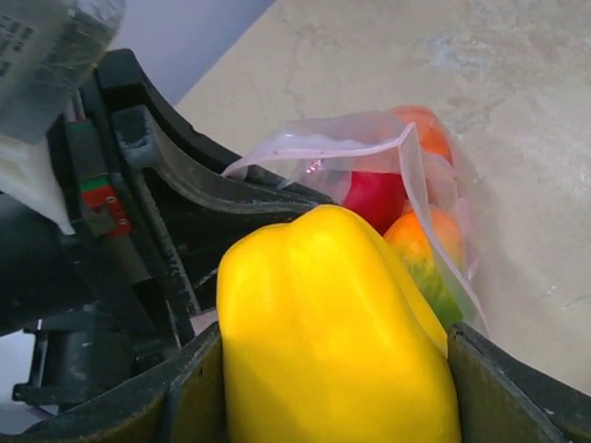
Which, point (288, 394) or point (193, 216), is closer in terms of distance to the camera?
point (288, 394)

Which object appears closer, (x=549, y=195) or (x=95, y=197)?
(x=95, y=197)

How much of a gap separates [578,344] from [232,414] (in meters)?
0.33

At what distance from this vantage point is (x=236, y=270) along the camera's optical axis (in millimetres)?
135

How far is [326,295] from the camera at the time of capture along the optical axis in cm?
12.5

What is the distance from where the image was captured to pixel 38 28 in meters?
0.11

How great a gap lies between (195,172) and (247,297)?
0.06 m

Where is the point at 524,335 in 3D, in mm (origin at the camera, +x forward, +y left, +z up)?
(371, -175, -87)

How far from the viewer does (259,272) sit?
0.13 m

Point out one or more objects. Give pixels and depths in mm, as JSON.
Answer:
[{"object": "yellow pepper", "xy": [337, 353], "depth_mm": 118}]

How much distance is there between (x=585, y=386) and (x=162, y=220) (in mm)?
324

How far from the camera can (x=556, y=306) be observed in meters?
0.37

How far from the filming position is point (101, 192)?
0.14 metres

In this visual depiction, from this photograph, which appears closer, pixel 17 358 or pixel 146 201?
pixel 146 201

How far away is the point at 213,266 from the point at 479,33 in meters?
0.38

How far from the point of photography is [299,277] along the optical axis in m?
0.13

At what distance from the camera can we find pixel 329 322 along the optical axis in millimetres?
122

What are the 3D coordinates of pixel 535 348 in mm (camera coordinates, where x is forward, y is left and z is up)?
(364, -181, -96)
